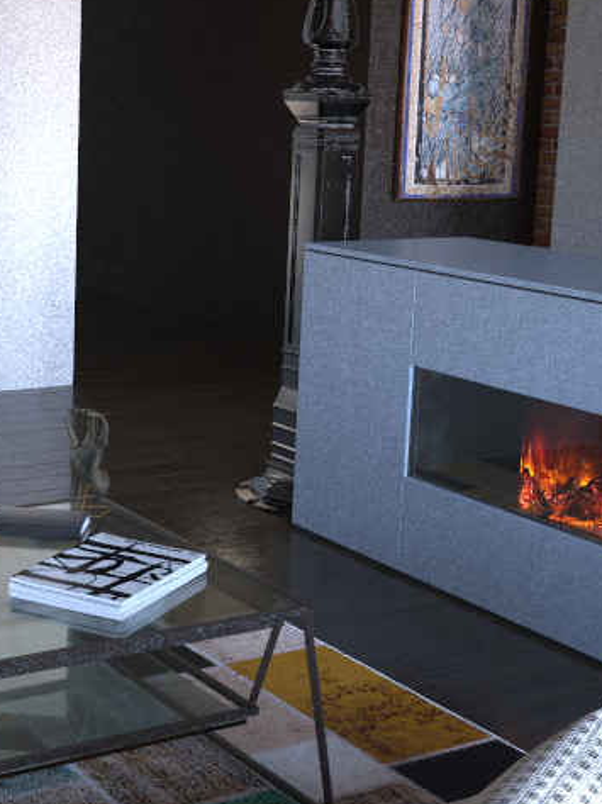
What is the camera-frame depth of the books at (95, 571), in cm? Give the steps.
Edges: (8, 592), (207, 562)
Physical size across the line of sight ≈ 35.1 cm
Size in pixels = √((207 - 8)² + (592 - 562)²) = 201 px
Focal length ≈ 1500 px
Distance from the camera = focal length · physical size / size in pixels = 1500 · 35.1 / 201 = 261.9 cm
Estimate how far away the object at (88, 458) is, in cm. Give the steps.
Edges: (82, 407), (92, 508)
Physical size across the line of sight ≈ 20.4 cm
Size in pixels = √((92 - 82)² + (508 - 407)²) = 101 px
Distance from the camera = focal length · physical size / size in pixels = 1500 · 20.4 / 101 = 303.0 cm
